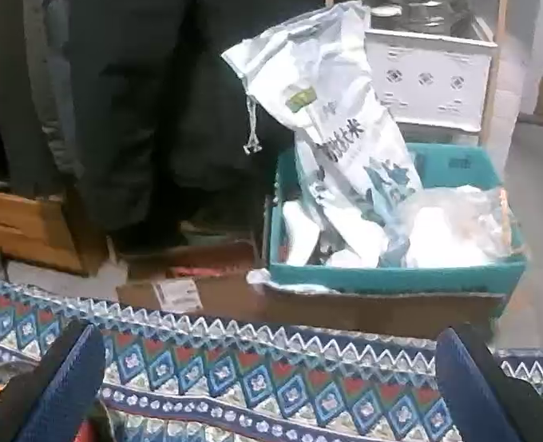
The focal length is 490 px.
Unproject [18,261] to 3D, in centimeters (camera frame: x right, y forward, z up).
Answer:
(-63.0, 111.5, -10.6)

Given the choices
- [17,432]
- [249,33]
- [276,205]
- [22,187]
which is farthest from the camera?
[22,187]

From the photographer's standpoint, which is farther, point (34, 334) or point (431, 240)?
point (431, 240)

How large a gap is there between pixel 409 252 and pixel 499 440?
1.938 feet

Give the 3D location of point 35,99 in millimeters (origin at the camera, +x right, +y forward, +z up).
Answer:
(-364, 681, 184)

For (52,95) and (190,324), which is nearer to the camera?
(190,324)

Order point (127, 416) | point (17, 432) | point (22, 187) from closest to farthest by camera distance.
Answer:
point (17, 432), point (127, 416), point (22, 187)

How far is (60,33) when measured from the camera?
603 mm

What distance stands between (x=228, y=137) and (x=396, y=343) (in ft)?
1.306

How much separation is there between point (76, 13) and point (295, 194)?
421mm

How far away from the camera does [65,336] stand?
4.05 inches

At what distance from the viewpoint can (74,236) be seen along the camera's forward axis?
1004 mm

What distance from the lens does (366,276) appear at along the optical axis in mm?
620

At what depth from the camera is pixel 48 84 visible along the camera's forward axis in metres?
0.657

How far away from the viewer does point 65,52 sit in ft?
2.006

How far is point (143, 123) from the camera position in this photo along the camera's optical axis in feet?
2.241

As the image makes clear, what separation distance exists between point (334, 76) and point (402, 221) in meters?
0.225

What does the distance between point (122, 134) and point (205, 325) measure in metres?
0.309

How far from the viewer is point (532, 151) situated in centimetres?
146.3

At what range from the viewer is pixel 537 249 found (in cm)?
112.7

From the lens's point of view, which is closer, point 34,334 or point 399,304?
point 34,334

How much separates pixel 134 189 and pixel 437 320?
0.487 m

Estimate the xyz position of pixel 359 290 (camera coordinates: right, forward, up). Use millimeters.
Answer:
(116, 637, -91)
